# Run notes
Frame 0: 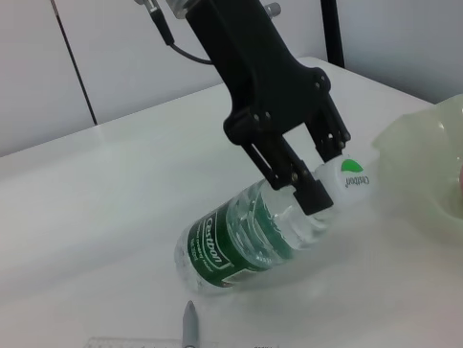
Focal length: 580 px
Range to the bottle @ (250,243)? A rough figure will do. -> 0.41 m.
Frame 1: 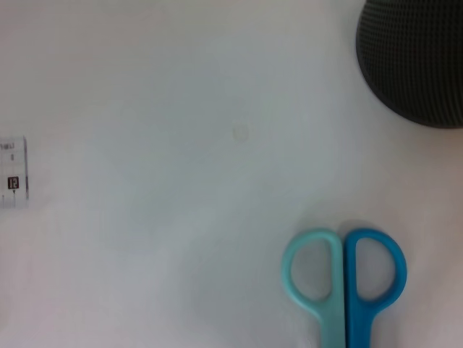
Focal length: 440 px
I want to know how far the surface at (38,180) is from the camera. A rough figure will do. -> 0.20 m.
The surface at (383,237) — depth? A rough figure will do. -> 0.19 m.
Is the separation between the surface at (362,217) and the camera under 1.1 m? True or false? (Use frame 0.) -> True.
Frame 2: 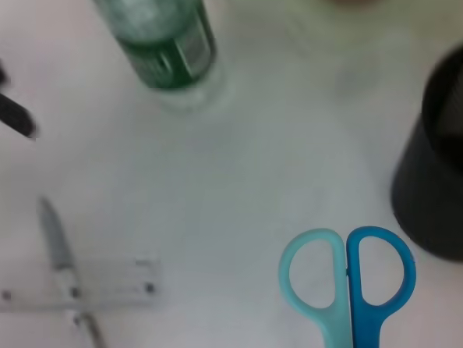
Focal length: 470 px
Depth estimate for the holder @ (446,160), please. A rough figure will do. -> 0.20 m.
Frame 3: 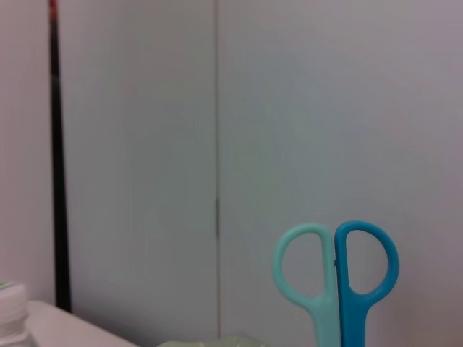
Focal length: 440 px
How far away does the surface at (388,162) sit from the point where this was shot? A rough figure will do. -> 0.37 m.
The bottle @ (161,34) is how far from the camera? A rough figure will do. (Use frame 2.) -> 0.26 m.
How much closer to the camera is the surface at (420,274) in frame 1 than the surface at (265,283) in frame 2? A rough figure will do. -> 0.10 m.
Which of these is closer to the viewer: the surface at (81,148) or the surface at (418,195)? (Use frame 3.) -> The surface at (418,195).
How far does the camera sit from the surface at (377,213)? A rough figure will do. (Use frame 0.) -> 0.53 m.
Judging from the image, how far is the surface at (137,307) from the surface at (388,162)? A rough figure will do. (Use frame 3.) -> 0.44 m.
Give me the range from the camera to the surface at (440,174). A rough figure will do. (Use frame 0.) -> 0.54 m.
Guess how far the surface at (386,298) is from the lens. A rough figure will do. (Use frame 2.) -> 0.28 m.
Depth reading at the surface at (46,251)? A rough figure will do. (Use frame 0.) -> 0.58 m.
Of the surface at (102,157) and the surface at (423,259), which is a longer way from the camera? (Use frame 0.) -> The surface at (102,157).
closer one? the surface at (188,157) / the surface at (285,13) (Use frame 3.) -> The surface at (285,13).
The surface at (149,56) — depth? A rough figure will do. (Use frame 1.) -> 0.20 m.
